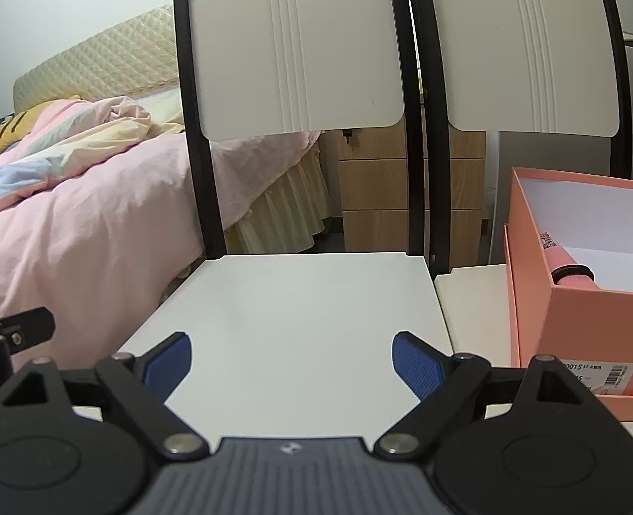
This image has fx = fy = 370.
### Which is farther from the spot the photo was taken from, the spot at (x=243, y=121) or the spot at (x=488, y=102)?
the spot at (x=243, y=121)

### Check whether the spot at (x=460, y=23) lies at a greater depth than the spot at (x=4, y=113).
no

### From this vantage point, how far off is the spot at (x=33, y=50)?
56.9 inches

### Quick one: depth of the spot at (x=334, y=121)?
19.4 inches

### What's the depth of the spot at (x=257, y=128) in this frame?
20.2 inches

